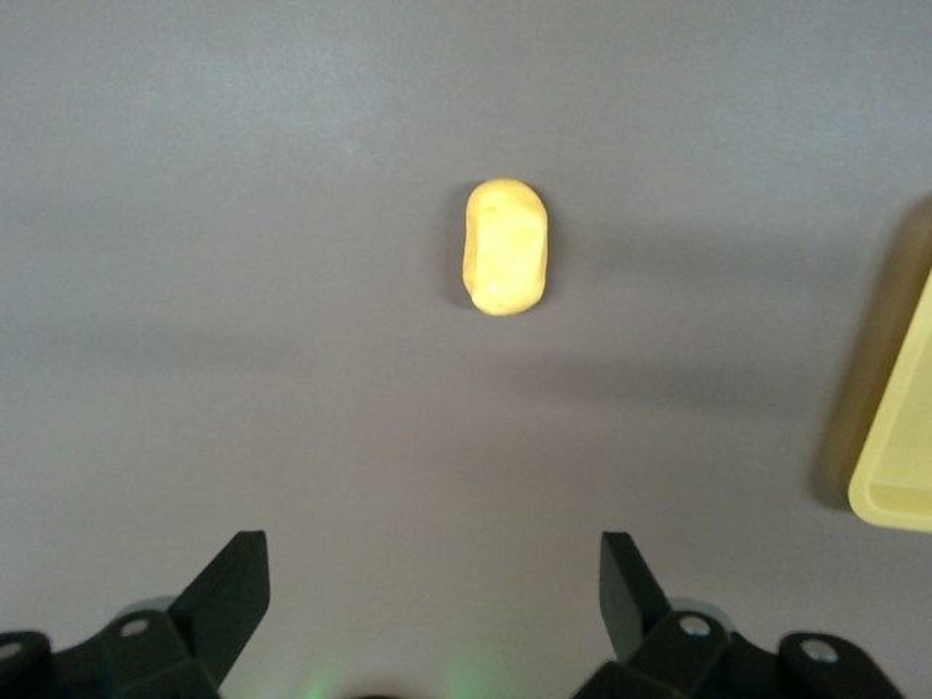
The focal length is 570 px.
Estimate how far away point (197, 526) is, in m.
0.50
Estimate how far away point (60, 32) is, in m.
0.39
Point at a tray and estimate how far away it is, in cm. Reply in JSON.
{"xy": [891, 436], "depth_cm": 43.5}
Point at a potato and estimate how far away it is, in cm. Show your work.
Pixel: (506, 246)
Endpoints: (505, 178), (505, 315)
Size in the image = 315 - 178 = 137 px
True size ≈ 8.9 cm
Depth = focal length · true size / size in the image = 570 · 8.9 / 137 = 37.0 cm
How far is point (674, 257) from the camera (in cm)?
40.5
